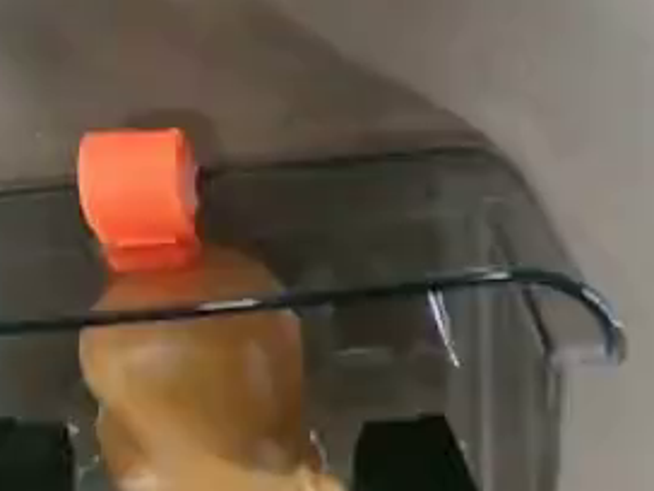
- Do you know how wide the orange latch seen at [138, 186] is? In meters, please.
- 0.017 m
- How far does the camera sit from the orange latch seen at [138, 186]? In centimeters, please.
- 13.5 cm
